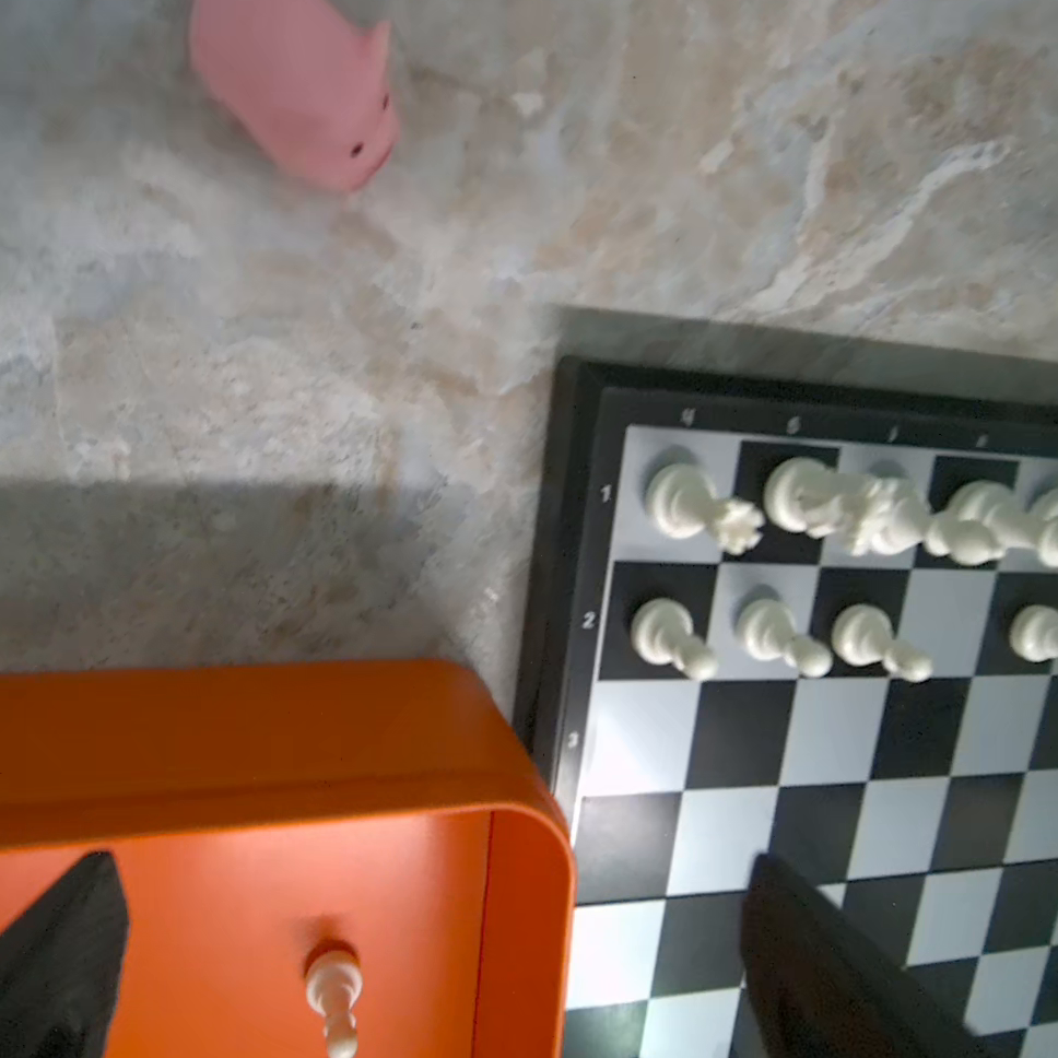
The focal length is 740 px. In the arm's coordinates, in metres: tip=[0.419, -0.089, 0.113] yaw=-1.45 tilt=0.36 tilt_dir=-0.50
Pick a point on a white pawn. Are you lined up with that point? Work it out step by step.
White pawn: at (660, 631)
Going straight down, the gripper lands at: (338, 604)
Error right in the image ~ 0.079 m
Error up in the image ~ -0.005 m
Image right, in the arm's axes = (cos(yaw), sin(yaw)) = (cos(-1.45), sin(-1.45)) = (0.121, -0.993)
Image up, in the arm's axes = (-sin(yaw), cos(yaw)) = (0.993, 0.121)
Move = error right * image right + error up * image up = 0.079 * (0.121, -0.993) + (-0.005) * (0.993, 0.121) = (0.005, -0.079) m
Goal = tip + move = (0.419, -0.089) + (0.005, -0.079) = (0.424, -0.168) m
Length of the move = sqrt(0.005**2 + (-0.079)**2) = 0.079 m
Lined up (within 0.02 m)? 0.079 >= 0.02, so no
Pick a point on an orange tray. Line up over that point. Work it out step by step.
Orange tray: at (304, 804)
Going straight down, the gripper lands at: (338, 604)
Error right in the image ~ -0.013 m
Error up in the image ~ -0.016 m
Image right, in the arm's axes = (cos(yaw), sin(yaw)) = (cos(-1.45), sin(-1.45)) = (0.121, -0.993)
Image up, in the arm's axes = (-sin(yaw), cos(yaw)) = (0.993, 0.121)
Move = error right * image right + error up * image up = -0.013 * (0.121, -0.993) + (-0.016) * (0.993, 0.121) = (-0.017, 0.011) m
Goal = tip + move = (0.419, -0.089) + (-0.017, 0.011) = (0.402, -0.078) m
Length of the move = sqrt((-0.017)**2 + 0.011**2) = 0.02025 m
Already lined up (within 0.02 m)? 0.02025 >= 0.02, so no
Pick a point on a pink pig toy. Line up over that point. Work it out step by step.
Pink pig toy: at (282, 57)
Going straight down, the gripper lands at: (338, 604)
Error right in the image ~ -0.011 m
Error up in the image ~ 0.116 m
Image right, in the arm's axes = (cos(yaw), sin(yaw)) = (cos(-1.45), sin(-1.45)) = (0.121, -0.993)
Image up, in the arm's axes = (-sin(yaw), cos(yaw)) = (0.993, 0.121)
Move = error right * image right + error up * image up = -0.011 * (0.121, -0.993) + 0.116 * (0.993, 0.121) = (0.114, 0.025) m
Goal = tip + move = (0.419, -0.089) + (0.114, 0.025) = (0.533, -0.064) m
Length of the move = sqrt(0.114**2 + 0.025**2) = 0.117 m
Already lined up (within 0.02 m)? 0.117 >= 0.02, so no
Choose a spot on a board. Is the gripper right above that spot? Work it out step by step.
Board: at (1003, 804)
Going straight down, the gripper lands at: (338, 604)
Error right in the image ~ 0.213 m
Error up in the image ~ -0.077 m
Image right, in the arm's axes = (cos(yaw), sin(yaw)) = (cos(-1.45), sin(-1.45)) = (0.121, -0.993)
Image up, in the arm's axes = (-sin(yaw), cos(yaw)) = (0.993, 0.121)
Move = error right * image right + error up * image up = 0.213 * (0.121, -0.993) + (-0.077) * (0.993, 0.121) = (-0.051, -0.221) m
Goal = tip + move = (0.419, -0.089) + (-0.051, -0.221) = (0.368, -0.310) m
Length of the move = sqrt((-0.051)**2 + (-0.221)**2) = 0.227 m
Lined up (within 0.02 m)? 0.227 >= 0.02, so no
